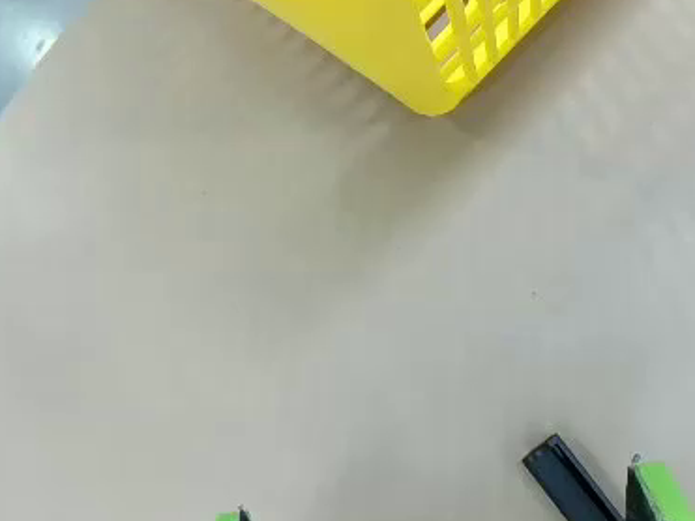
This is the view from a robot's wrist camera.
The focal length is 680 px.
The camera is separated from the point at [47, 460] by 30.1 cm.
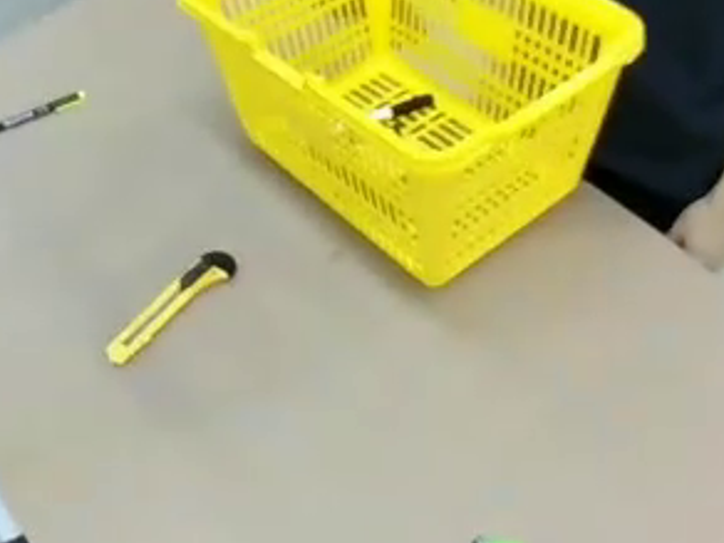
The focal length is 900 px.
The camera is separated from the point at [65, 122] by 96.5 cm.
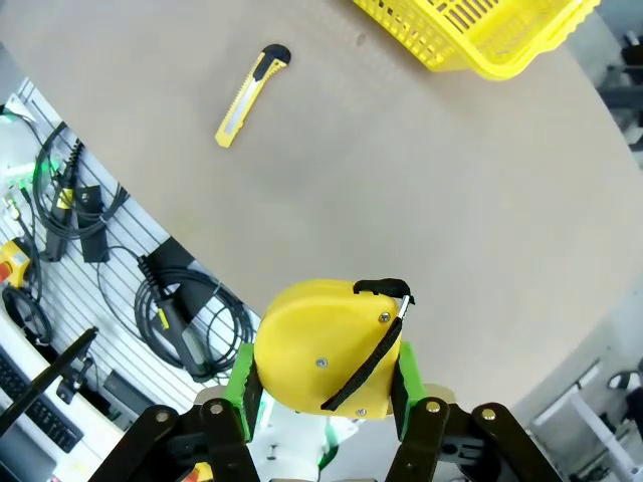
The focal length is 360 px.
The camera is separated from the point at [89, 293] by 64.9 cm.
